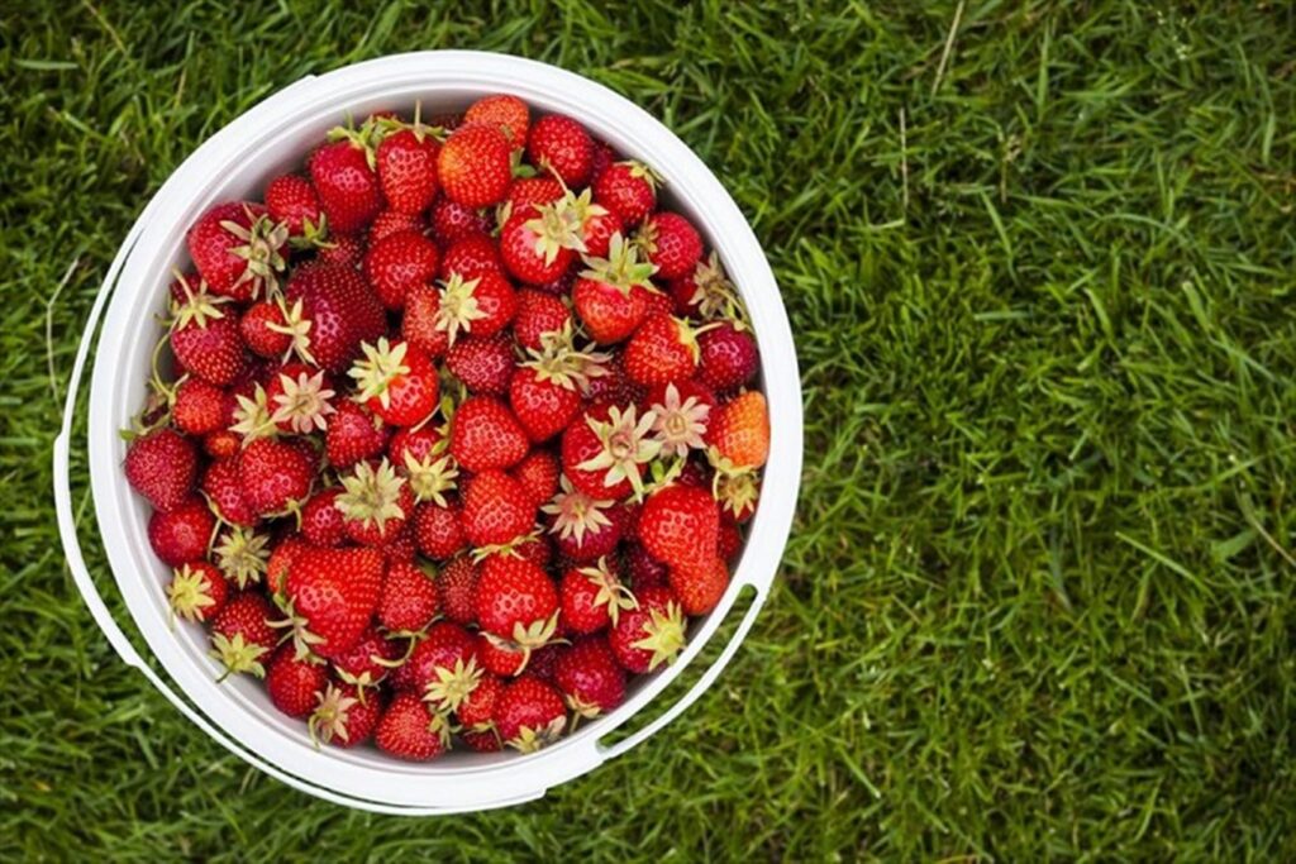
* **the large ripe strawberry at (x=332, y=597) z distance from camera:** 685 millimeters
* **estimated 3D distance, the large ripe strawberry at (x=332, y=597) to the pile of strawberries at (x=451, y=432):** 68 millimeters
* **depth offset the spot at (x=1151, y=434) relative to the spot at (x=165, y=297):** 132 millimeters
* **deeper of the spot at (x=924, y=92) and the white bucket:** The spot at (x=924, y=92)
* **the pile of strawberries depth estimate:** 688 millimeters
